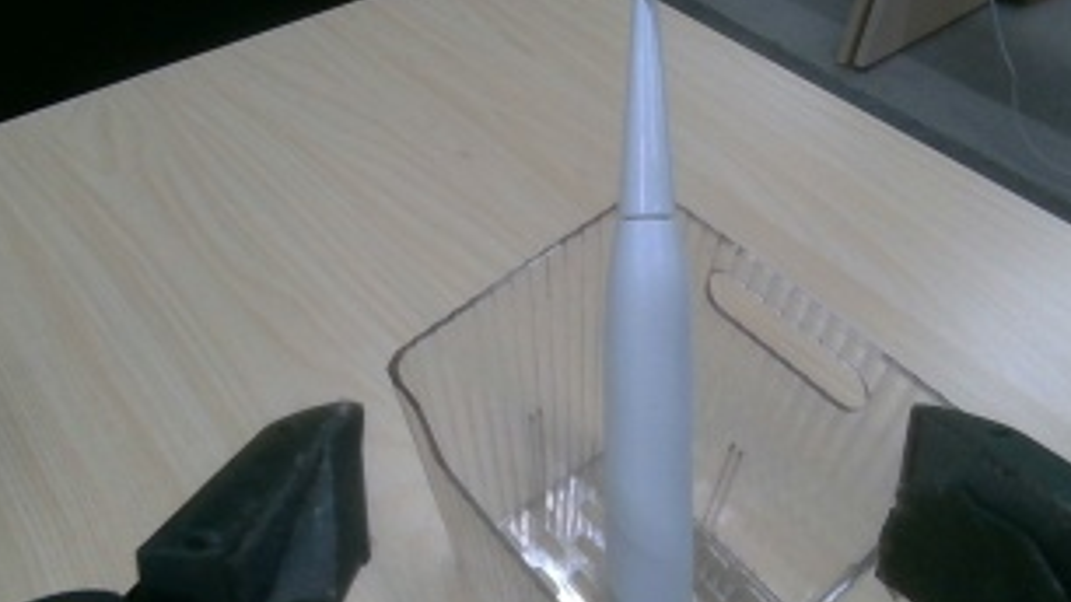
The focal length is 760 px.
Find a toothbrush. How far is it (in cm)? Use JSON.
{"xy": [649, 341], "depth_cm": 19.3}
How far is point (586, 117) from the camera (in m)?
0.422
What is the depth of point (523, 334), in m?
0.212
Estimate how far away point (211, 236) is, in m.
0.362
